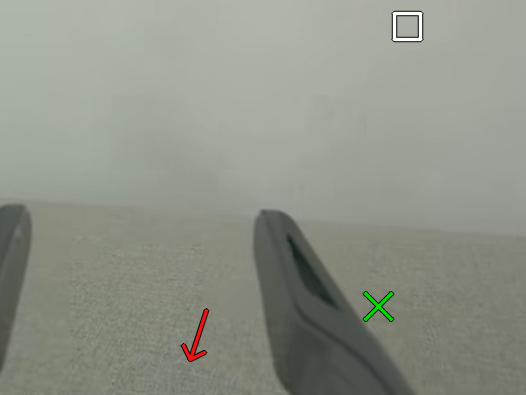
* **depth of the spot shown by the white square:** 23.9 inches
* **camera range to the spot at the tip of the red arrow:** 10.9 inches
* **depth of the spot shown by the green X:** 12.3 inches
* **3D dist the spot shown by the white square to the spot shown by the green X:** 15.0 inches
